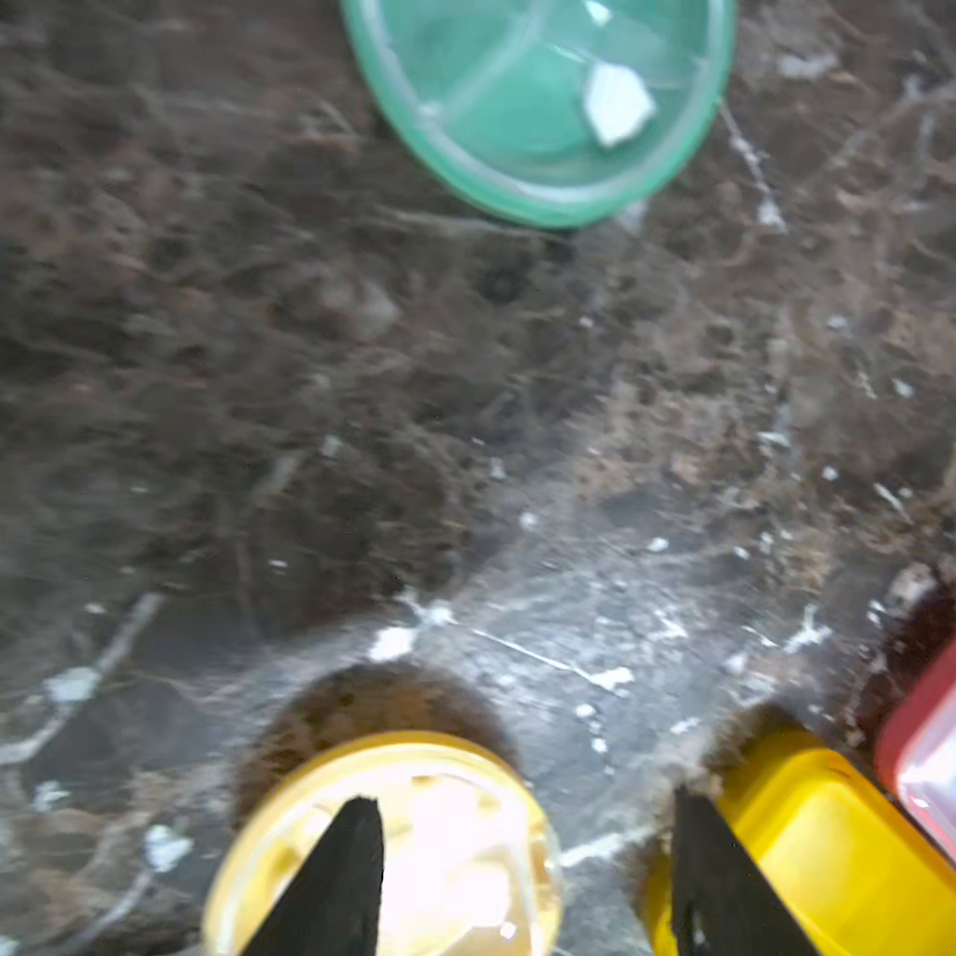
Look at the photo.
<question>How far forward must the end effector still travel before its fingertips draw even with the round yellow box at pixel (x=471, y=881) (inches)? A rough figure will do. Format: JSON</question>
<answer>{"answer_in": 1}</answer>
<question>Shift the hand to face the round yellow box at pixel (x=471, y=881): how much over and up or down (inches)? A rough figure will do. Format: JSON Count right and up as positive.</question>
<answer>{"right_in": 0, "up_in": -2}</answer>
